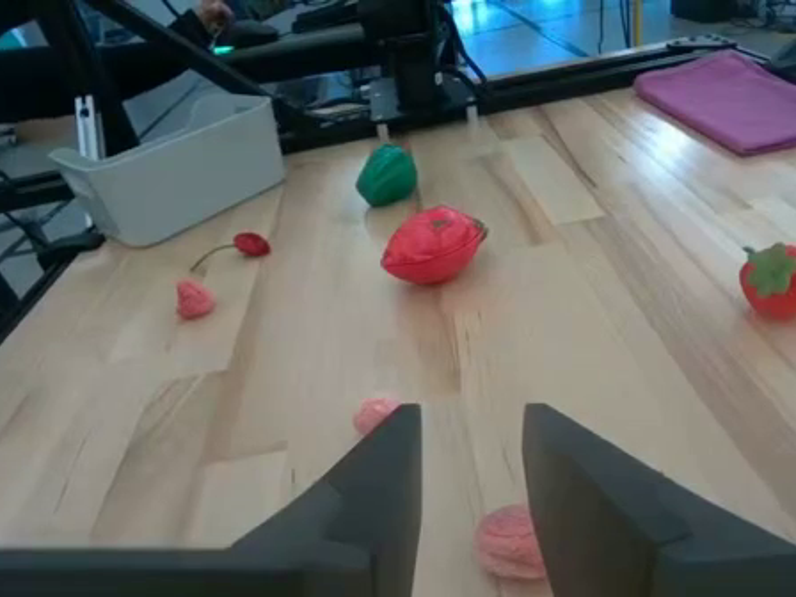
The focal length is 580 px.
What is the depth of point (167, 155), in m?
0.520
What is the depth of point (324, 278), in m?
0.433
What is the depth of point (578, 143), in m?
0.566
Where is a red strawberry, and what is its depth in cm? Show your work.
Pixel: (782, 272)
Endpoints: (782, 244), (782, 318)
Apparent size = 318 - 244 = 74 px
Real size: about 3.9 cm
Distance from the camera = focal length * real size / apparent size = 580 * 3.9 / 74 = 30.6 cm
